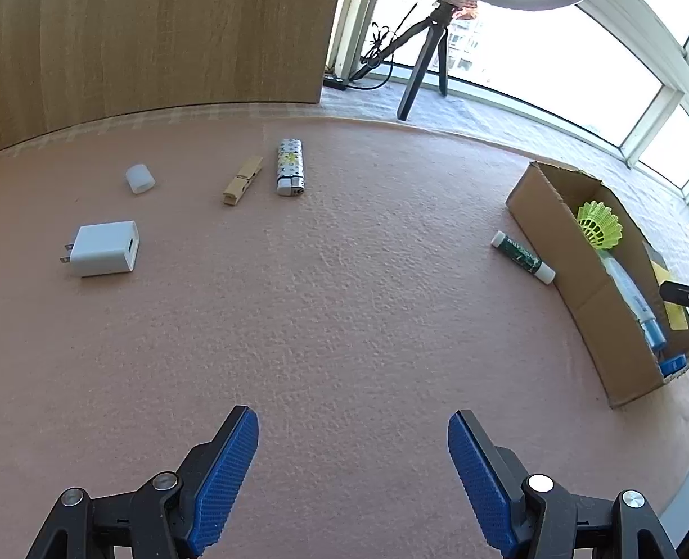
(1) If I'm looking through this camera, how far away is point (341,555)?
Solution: The depth is 5.5 inches.
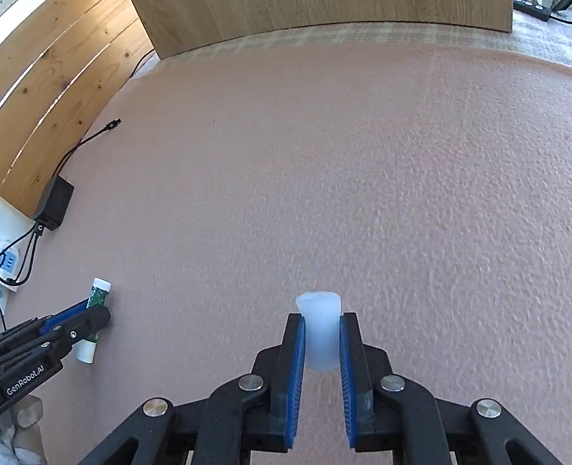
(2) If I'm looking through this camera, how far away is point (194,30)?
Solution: The depth is 15.7 inches.
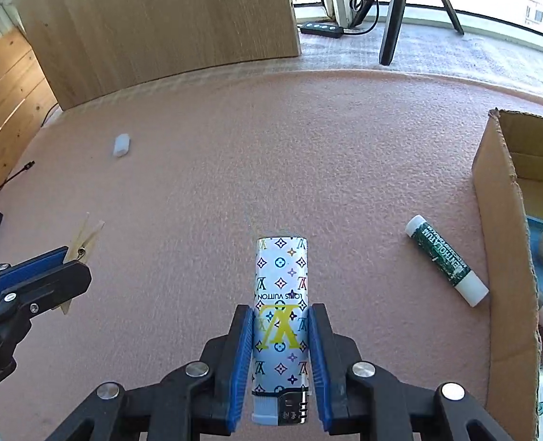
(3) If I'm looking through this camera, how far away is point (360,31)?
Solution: The depth is 14.4 inches.
